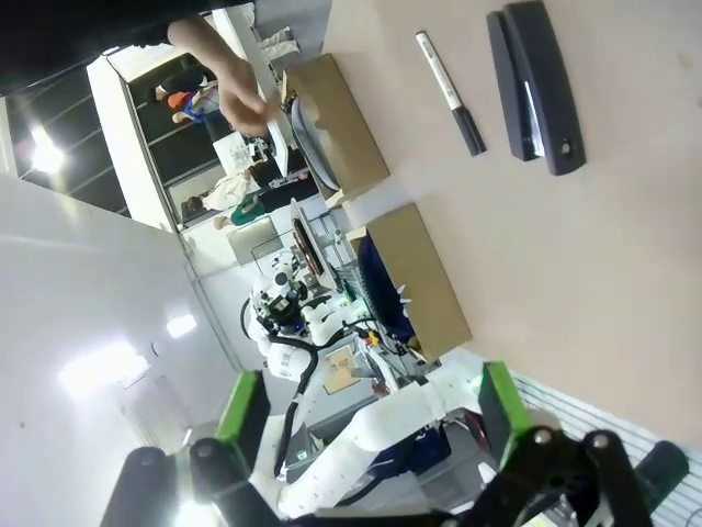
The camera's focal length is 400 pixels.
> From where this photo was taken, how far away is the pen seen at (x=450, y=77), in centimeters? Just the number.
35.2
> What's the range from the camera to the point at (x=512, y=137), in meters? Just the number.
0.270
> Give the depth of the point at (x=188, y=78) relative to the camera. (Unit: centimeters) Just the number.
366.9
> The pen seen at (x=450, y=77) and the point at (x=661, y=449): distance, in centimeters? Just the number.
57.5
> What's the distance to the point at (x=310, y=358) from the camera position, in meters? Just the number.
1.031
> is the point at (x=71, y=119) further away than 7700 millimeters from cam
No
